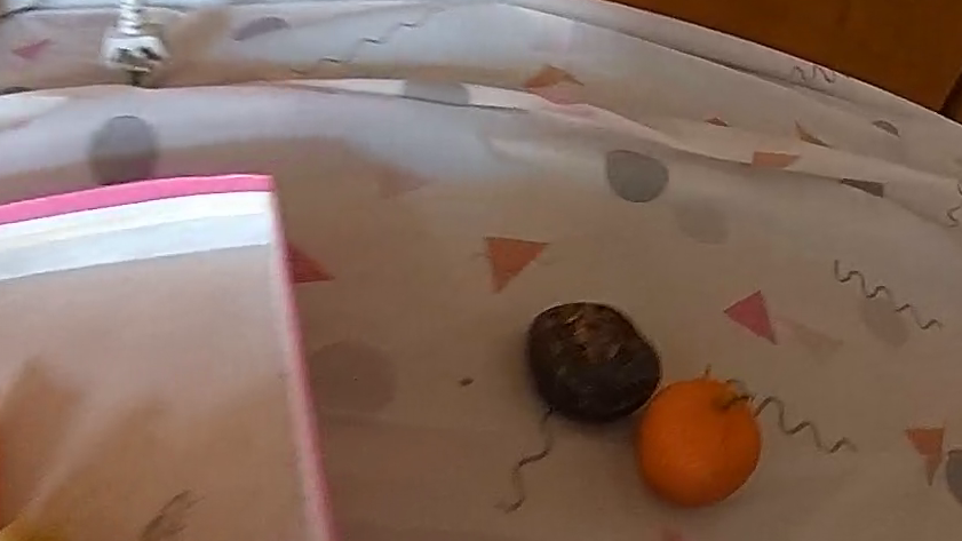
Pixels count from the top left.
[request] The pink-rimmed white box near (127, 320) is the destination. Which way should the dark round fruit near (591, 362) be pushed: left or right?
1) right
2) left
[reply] 2) left
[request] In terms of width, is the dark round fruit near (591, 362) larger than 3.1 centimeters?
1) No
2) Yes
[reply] 2) Yes
